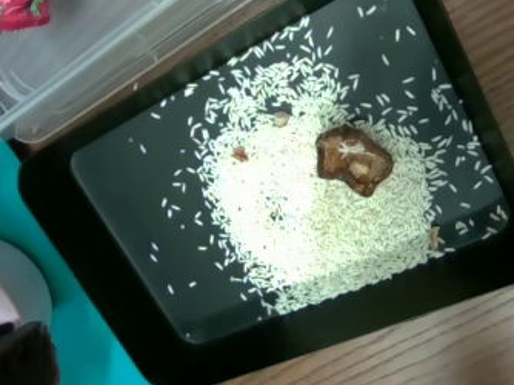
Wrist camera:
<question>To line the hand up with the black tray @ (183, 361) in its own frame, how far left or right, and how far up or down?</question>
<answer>8 cm to the left and 20 cm down</answer>
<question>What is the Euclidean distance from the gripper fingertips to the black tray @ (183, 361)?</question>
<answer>30 cm</answer>
